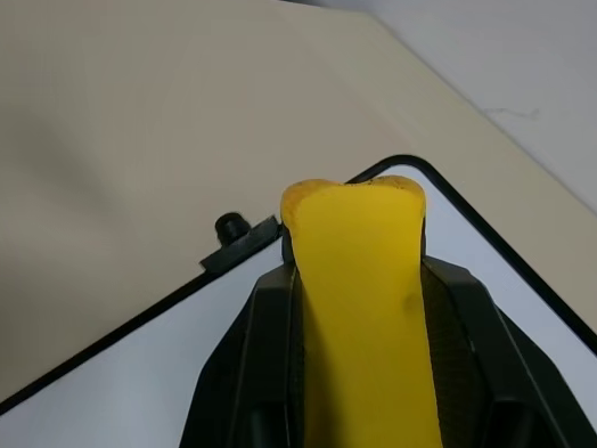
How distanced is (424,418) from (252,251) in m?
0.09

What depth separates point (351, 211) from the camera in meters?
0.10

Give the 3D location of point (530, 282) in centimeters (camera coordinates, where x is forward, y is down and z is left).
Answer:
(12.7, 1.7, -6.7)

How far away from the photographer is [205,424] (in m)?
0.06

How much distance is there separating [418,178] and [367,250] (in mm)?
63

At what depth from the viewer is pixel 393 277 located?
9.5 cm

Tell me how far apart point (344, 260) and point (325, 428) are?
3.4 cm

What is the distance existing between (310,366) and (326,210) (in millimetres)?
34

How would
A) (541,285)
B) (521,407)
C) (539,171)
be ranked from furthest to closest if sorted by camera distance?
1. (539,171)
2. (541,285)
3. (521,407)

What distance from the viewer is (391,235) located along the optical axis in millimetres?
98

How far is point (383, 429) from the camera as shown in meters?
0.09

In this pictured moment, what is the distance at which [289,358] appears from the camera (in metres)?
0.07

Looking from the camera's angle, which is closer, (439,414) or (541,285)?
(439,414)

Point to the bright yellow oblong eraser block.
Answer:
(365, 328)

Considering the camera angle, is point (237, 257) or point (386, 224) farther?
point (237, 257)

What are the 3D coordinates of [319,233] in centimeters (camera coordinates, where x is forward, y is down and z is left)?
(9.9, 0.2, -0.5)

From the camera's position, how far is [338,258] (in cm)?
9.7

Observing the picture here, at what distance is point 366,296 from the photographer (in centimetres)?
9.4
